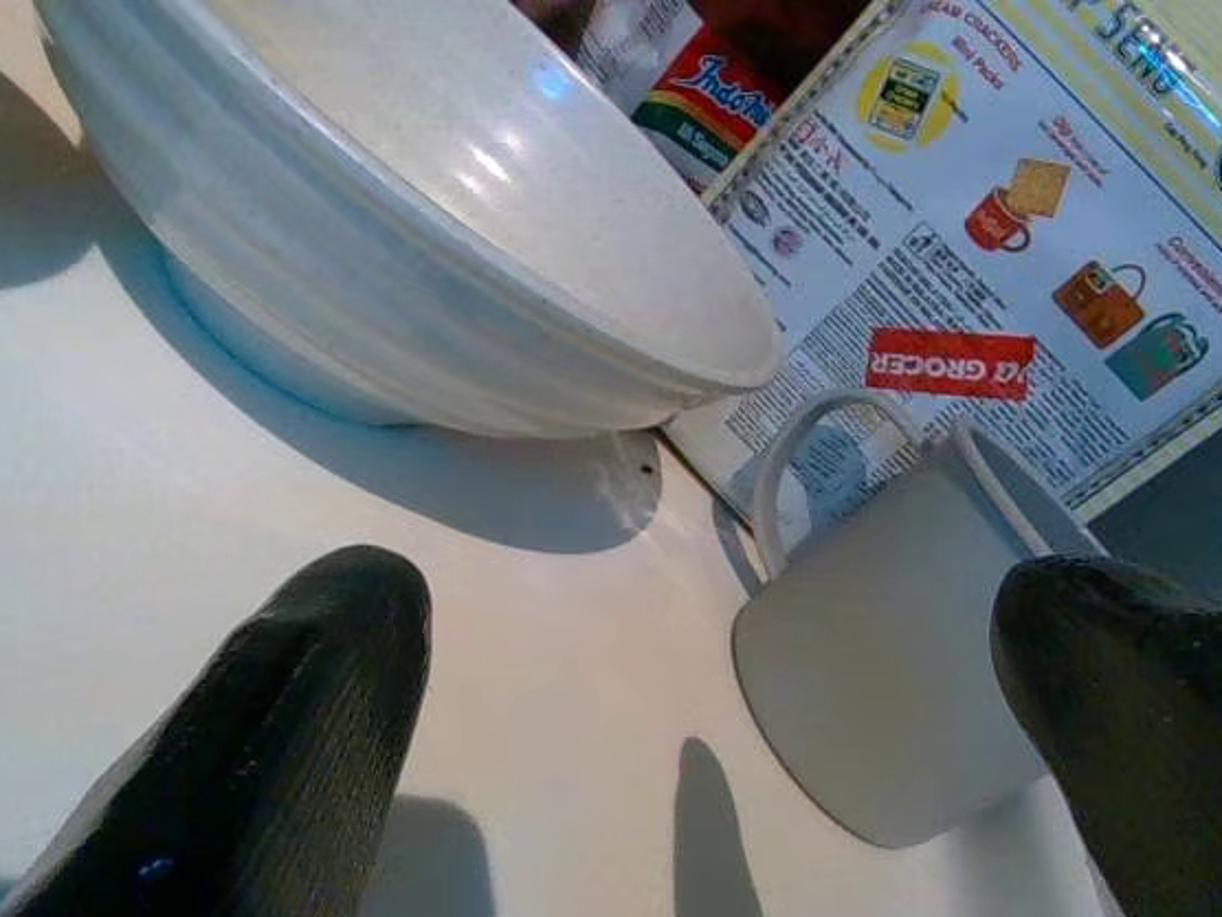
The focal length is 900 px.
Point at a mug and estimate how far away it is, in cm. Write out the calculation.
Location: (860, 649)
Opposite edges: (845, 826), (953, 429)
Size in the image = √((953 − 845)² + (826 − 429)²) = 411 px
Physical size ≈ 9.6 cm
Depth = focal length × physical size / size in the image = 900 × 9.6 / 411 = 21.0 cm
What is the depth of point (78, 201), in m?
0.165
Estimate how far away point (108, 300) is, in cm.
15.4
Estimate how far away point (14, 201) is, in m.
0.154
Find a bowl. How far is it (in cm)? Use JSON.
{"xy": [396, 203], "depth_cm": 10.9}
